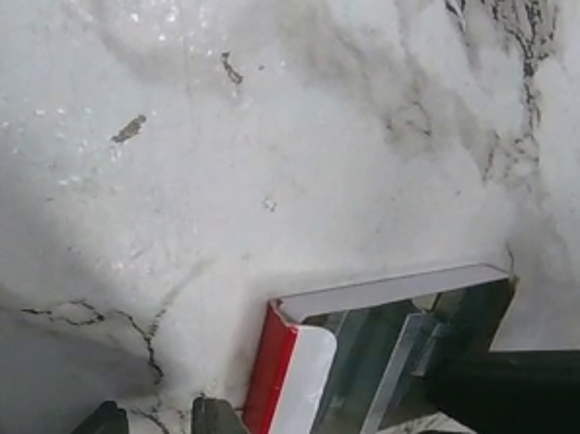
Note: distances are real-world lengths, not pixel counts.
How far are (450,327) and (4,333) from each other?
0.360ft

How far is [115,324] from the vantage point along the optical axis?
5.30 inches

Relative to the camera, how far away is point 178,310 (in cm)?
14.3

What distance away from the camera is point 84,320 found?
0.428ft

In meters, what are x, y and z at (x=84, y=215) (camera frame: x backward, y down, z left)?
(-0.122, 0.000, 0.033)

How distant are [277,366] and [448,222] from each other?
0.056m

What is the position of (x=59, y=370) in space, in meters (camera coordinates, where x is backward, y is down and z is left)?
(-0.131, 0.027, 0.041)

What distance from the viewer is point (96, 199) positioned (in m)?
0.122

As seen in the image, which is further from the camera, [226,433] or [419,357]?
[419,357]

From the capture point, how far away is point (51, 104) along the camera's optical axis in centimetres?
11.1

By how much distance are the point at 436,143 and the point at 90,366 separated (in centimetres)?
8.5

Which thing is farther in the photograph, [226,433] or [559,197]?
[559,197]

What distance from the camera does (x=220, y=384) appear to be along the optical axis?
0.159 m

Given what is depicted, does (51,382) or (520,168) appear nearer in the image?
(51,382)

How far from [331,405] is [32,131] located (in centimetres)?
9.5

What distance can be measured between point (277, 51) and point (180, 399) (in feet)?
0.234

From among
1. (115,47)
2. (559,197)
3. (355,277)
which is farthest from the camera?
(559,197)

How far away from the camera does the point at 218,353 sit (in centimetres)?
15.5

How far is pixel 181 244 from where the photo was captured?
136 mm

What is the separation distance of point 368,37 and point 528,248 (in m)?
0.090

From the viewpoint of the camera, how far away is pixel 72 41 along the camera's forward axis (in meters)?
0.109

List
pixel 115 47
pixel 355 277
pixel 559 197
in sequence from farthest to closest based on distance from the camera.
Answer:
pixel 559 197
pixel 355 277
pixel 115 47

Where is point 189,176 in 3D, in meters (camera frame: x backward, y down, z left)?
(-0.132, -0.007, 0.017)
